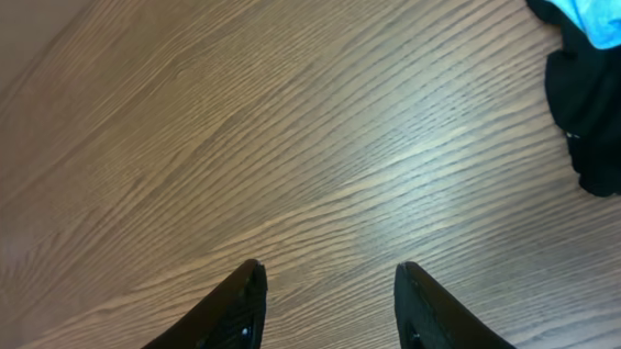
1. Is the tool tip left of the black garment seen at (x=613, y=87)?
yes
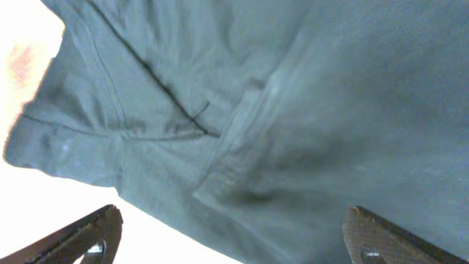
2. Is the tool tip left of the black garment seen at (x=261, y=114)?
yes
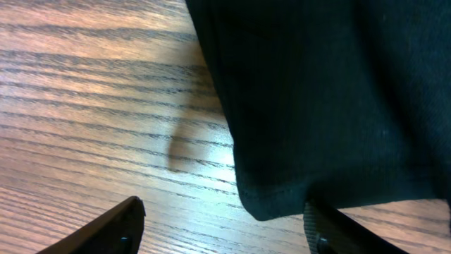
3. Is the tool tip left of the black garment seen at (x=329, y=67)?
yes
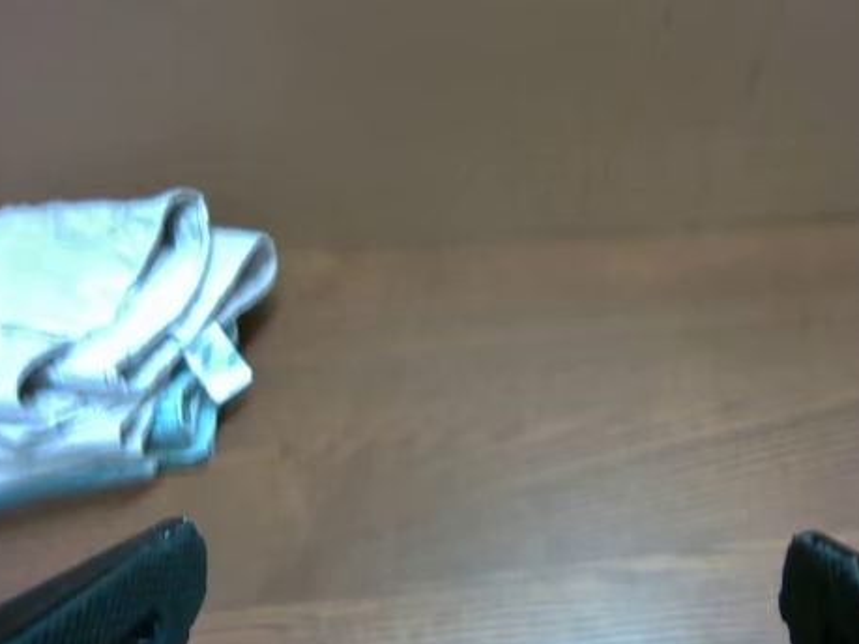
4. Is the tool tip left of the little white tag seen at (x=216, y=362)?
no
